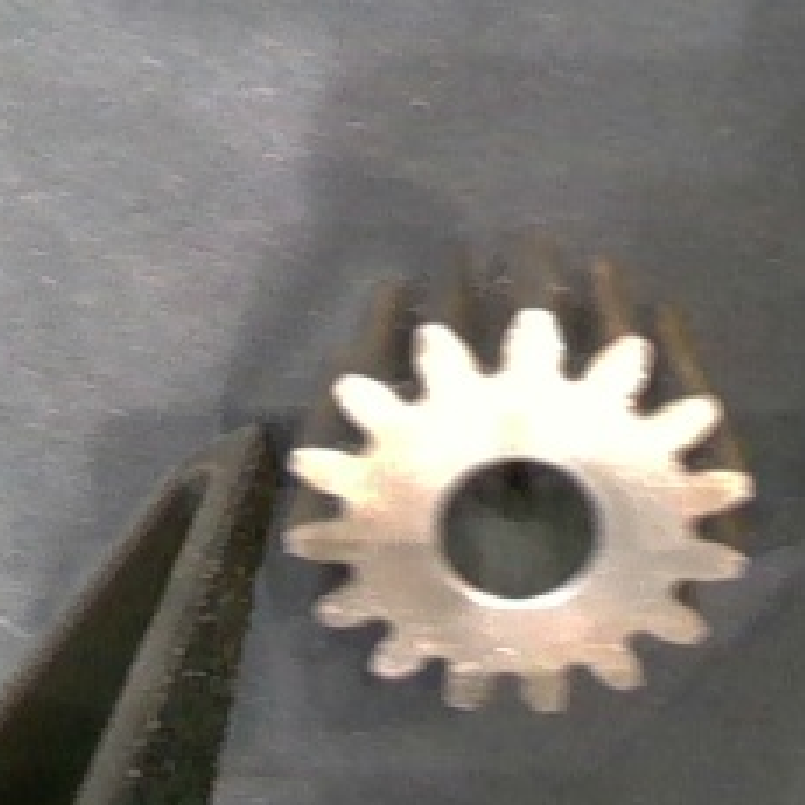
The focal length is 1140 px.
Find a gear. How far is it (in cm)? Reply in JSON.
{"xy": [523, 418], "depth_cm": 9.6}
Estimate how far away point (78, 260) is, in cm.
11.6
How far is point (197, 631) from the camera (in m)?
0.093
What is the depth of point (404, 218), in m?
0.114
